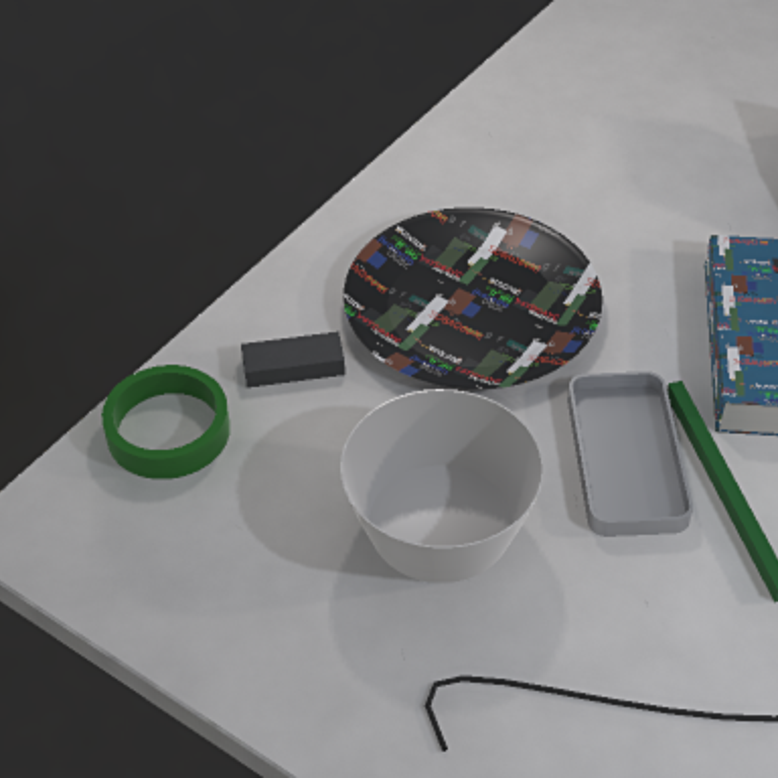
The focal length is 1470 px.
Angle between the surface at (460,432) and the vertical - 16 degrees
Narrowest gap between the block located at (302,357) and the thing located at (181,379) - 0.024 meters
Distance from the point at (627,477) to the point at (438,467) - 0.139 meters
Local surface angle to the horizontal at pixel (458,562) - 75 degrees
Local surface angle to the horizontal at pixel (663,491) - 0 degrees
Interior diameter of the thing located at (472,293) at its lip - 0.205 meters
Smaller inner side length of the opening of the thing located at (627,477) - 0.069 meters
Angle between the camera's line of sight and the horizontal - 48 degrees
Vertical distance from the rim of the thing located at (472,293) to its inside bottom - 0.013 meters
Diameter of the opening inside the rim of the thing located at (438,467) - 0.136 meters
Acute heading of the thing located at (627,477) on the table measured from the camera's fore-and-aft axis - 2 degrees
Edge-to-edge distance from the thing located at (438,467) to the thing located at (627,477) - 0.047 meters
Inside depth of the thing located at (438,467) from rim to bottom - 0.063 meters
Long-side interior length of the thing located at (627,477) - 0.137 meters
